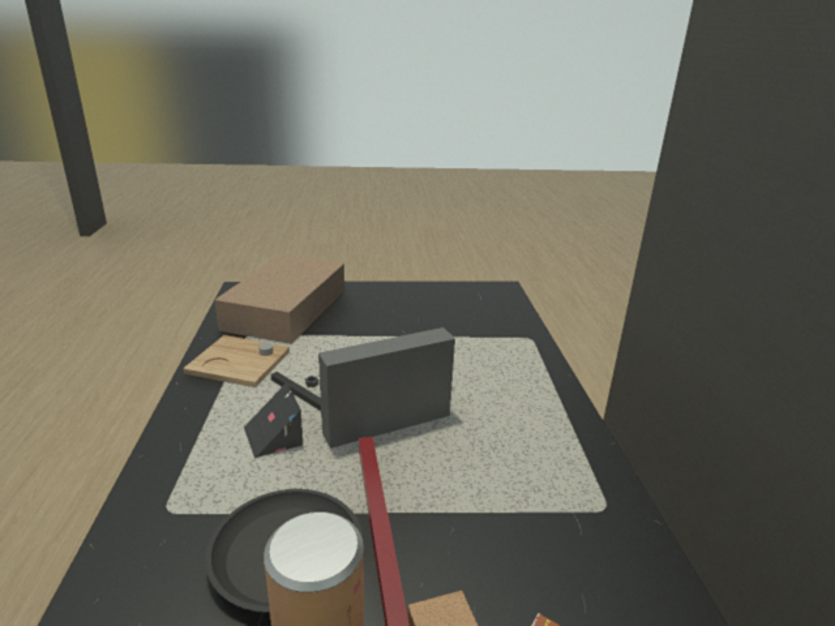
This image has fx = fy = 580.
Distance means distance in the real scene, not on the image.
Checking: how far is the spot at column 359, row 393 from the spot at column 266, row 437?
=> approximately 11.7 cm
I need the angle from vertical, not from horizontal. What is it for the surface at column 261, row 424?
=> approximately 48°
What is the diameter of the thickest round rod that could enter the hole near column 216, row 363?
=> approximately 3.5 cm
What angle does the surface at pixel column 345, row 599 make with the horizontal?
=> approximately 90°
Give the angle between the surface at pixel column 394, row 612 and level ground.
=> approximately 1°
